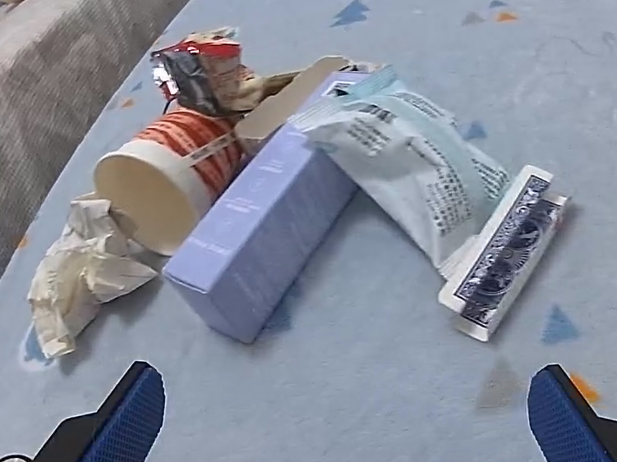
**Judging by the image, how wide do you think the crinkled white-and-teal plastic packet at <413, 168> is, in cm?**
5.5cm

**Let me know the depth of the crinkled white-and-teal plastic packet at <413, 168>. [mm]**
221mm

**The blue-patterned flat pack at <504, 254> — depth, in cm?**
20.2cm

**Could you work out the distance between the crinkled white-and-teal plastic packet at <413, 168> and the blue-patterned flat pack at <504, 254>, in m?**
0.055m

